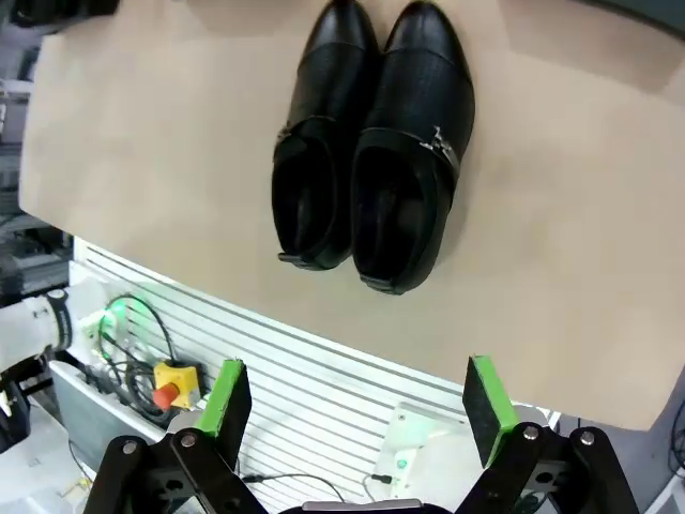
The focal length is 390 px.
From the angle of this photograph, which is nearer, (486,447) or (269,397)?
(486,447)

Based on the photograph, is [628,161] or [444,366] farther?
[444,366]

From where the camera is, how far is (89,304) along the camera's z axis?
700 mm

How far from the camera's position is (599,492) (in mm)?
67

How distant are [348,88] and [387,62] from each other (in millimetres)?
42

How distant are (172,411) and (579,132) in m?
0.817

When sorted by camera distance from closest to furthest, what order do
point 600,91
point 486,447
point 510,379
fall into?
1. point 486,447
2. point 600,91
3. point 510,379

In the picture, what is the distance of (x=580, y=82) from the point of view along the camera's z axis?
0.284 metres

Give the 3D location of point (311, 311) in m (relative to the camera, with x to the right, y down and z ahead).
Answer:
(-0.034, 0.050, 0.417)

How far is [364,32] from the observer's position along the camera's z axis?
317mm

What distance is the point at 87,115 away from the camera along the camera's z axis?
20.52 inches

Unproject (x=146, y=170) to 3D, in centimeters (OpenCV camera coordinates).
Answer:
(-27.3, -13.0, 48.0)

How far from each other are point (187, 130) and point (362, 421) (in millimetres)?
486

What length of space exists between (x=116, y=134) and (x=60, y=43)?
34.4 cm

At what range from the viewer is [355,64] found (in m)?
0.309

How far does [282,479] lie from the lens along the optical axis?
0.652 meters

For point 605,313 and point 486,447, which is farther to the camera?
point 605,313

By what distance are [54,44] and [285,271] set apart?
73.1 cm

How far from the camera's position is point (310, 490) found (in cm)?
63.1

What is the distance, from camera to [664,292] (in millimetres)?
281

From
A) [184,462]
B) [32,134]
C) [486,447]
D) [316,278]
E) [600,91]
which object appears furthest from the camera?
[32,134]

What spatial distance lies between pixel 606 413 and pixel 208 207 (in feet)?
1.670

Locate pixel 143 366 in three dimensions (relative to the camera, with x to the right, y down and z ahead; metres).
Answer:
(-0.409, 0.210, 0.706)
